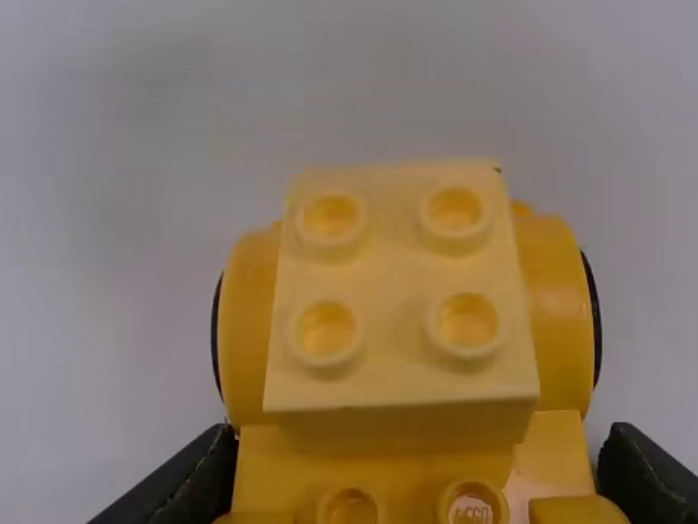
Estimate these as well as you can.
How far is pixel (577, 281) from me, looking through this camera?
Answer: roughly 8.7 centimetres
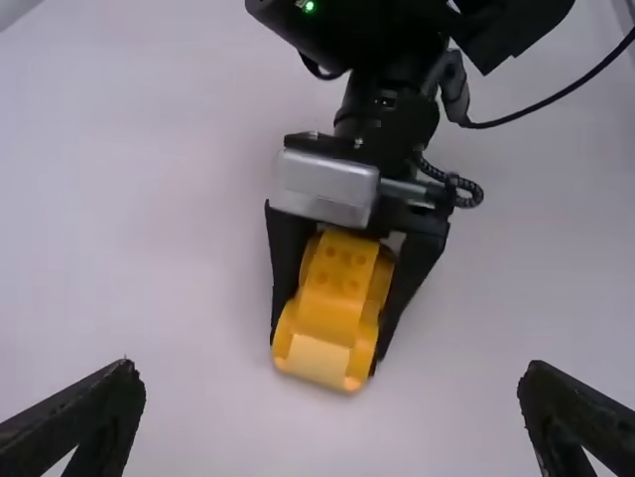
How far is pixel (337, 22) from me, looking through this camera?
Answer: roughly 18.9 centimetres
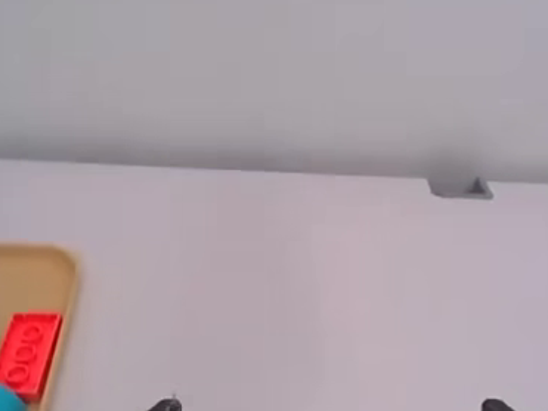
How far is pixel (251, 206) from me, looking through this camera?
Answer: roughly 53.7 centimetres
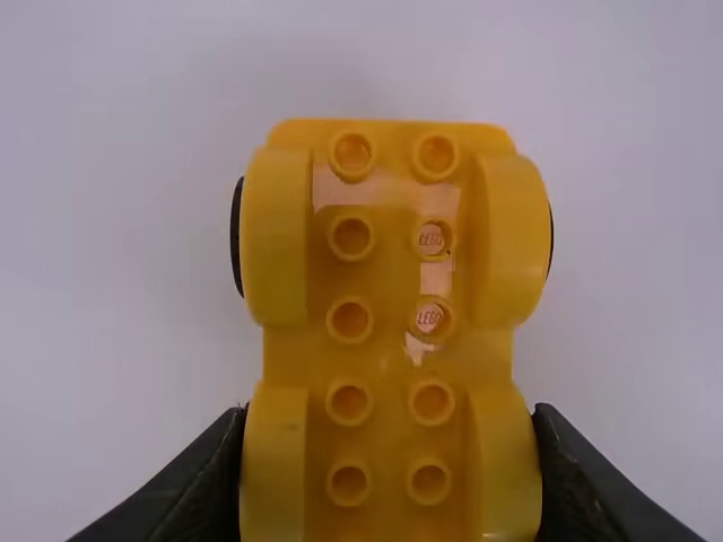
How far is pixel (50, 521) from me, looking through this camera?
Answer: roughly 18.6 centimetres
